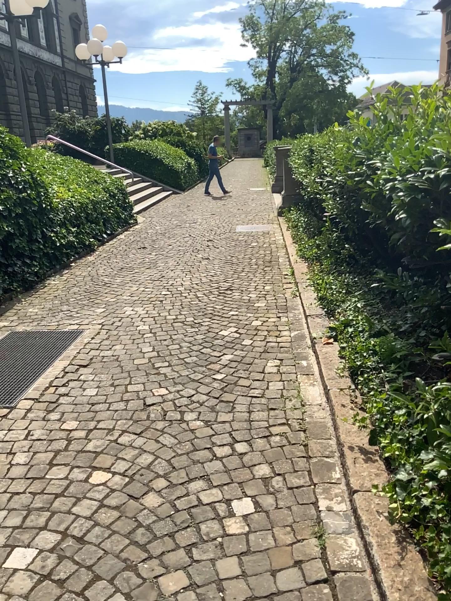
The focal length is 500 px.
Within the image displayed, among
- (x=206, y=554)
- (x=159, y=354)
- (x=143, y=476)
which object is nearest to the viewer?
(x=206, y=554)

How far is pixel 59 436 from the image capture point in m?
2.63

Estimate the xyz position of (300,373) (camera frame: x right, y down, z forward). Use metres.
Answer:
(0.49, 0.51, 3.22)

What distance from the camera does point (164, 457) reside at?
2436 millimetres

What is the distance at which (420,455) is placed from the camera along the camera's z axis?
1.96m

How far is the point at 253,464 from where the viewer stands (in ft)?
7.73

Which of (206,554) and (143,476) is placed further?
(143,476)

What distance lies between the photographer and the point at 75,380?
10.7 feet

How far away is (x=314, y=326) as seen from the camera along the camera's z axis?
397 cm

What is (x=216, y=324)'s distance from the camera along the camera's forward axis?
416cm

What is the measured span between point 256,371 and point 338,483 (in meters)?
1.22

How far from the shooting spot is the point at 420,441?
80.2 inches

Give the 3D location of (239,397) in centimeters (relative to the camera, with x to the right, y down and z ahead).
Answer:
(9, 62, 299)

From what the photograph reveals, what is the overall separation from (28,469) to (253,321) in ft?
7.30

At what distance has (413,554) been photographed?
1.65 meters

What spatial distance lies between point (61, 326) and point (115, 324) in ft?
1.49

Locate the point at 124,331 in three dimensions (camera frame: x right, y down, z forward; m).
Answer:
(-0.81, 0.30, 4.05)

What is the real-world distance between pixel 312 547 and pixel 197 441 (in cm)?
86

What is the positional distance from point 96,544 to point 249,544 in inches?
23.0

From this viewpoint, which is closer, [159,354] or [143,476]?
[143,476]

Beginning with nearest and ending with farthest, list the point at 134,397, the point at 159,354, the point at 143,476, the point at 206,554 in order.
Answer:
the point at 206,554 → the point at 143,476 → the point at 134,397 → the point at 159,354

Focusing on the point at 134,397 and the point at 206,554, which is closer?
the point at 206,554

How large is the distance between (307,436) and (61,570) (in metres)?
1.28
